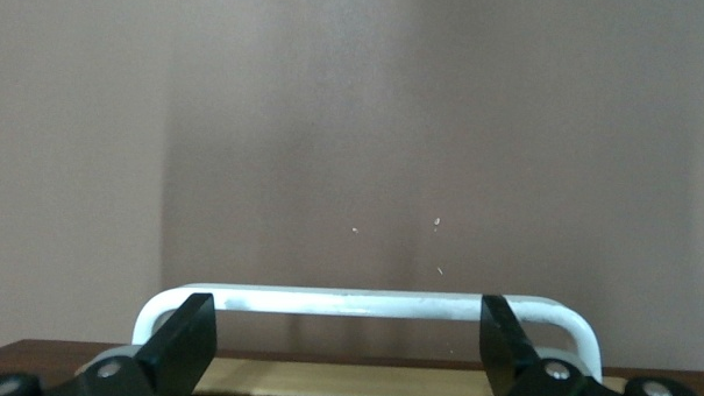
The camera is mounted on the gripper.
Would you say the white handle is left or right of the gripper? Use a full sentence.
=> Aligning the TCP with the white handle requires a shift to the left.
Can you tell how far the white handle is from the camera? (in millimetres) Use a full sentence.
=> The z-distance from the camera to the white handle is 175 millimeters.
